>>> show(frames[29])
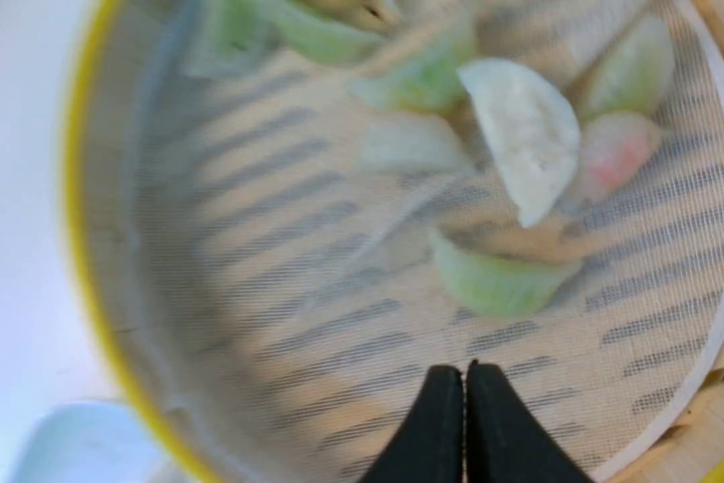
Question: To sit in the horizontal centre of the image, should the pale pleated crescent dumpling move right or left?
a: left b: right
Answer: a

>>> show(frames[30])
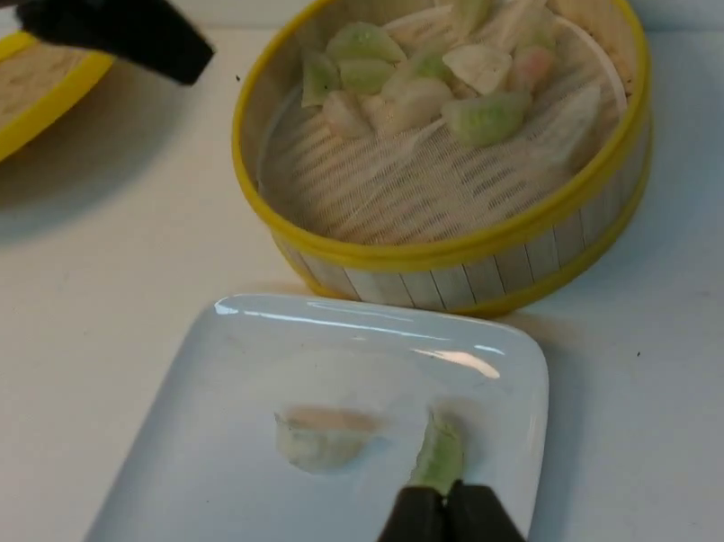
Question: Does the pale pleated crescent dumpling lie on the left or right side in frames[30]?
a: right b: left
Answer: a

